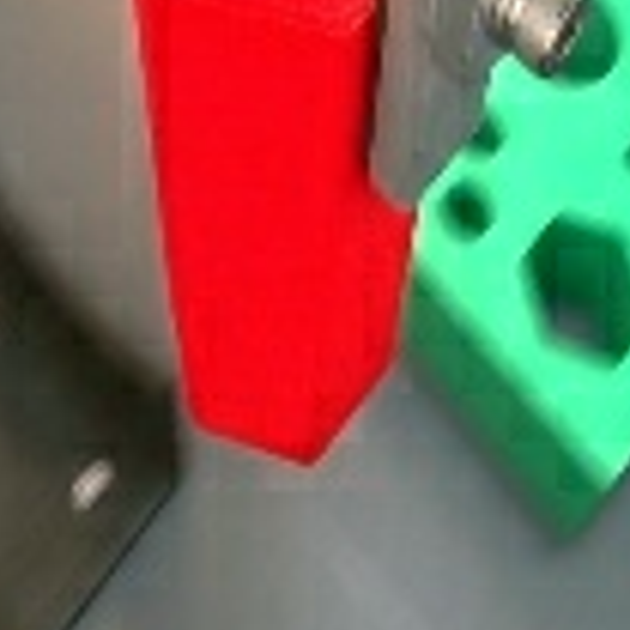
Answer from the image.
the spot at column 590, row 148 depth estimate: 40.8 cm
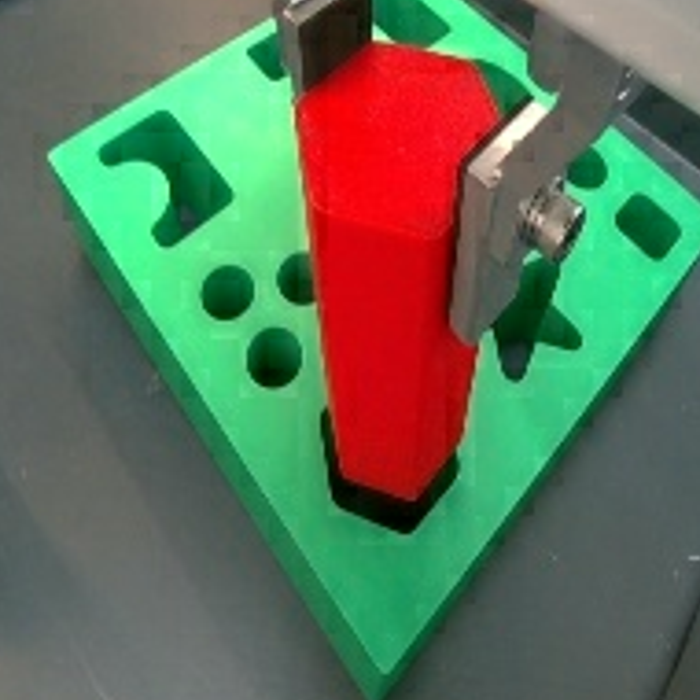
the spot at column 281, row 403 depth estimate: 21.9 cm
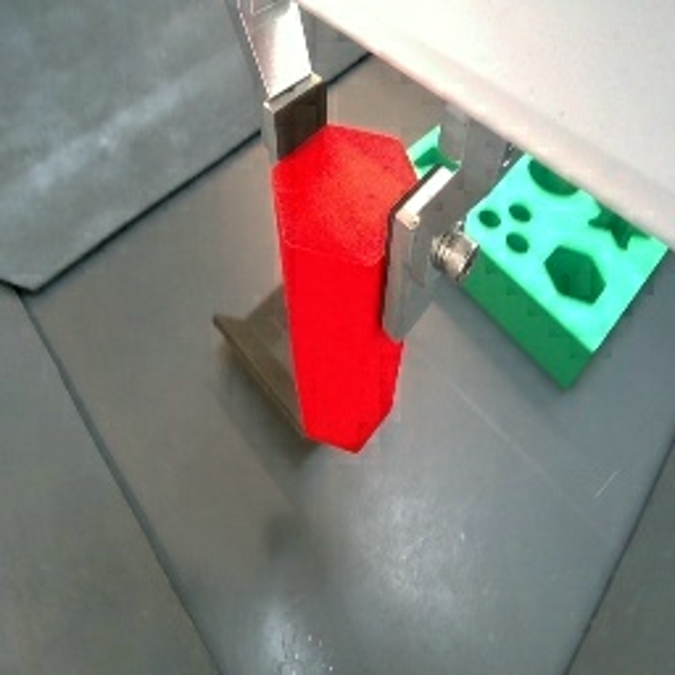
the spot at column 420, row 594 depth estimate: 29.5 cm
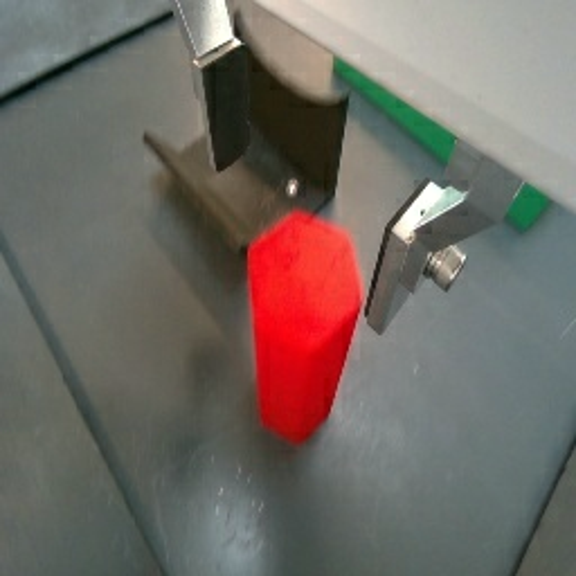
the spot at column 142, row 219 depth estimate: 28.8 cm
